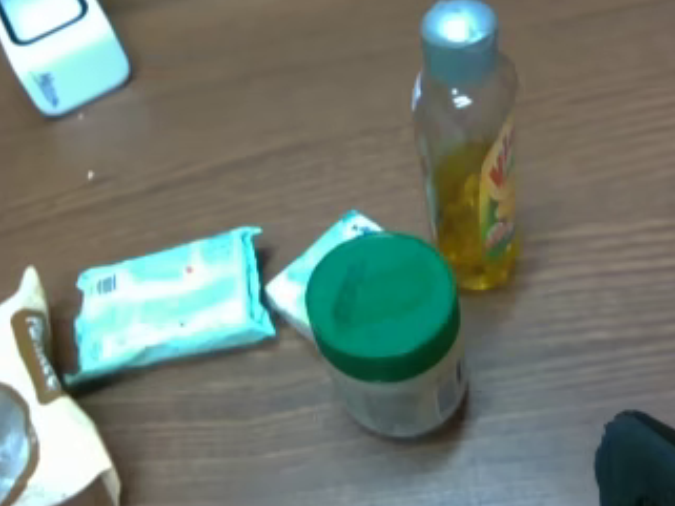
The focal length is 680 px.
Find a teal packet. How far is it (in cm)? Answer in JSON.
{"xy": [175, 305], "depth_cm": 39.6}
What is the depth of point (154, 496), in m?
0.348
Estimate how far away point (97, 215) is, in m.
0.506
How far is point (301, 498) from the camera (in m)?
0.328
